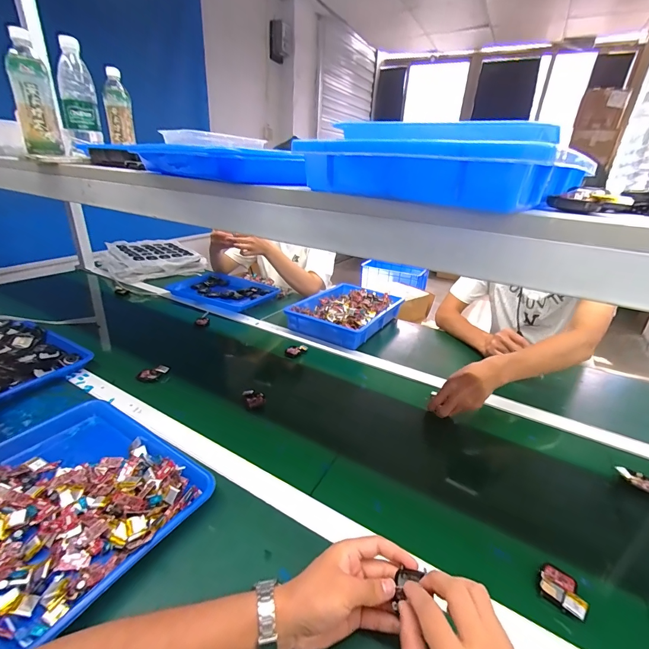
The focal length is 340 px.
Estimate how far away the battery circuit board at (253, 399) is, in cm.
70.1
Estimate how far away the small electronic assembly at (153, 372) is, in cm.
76.0
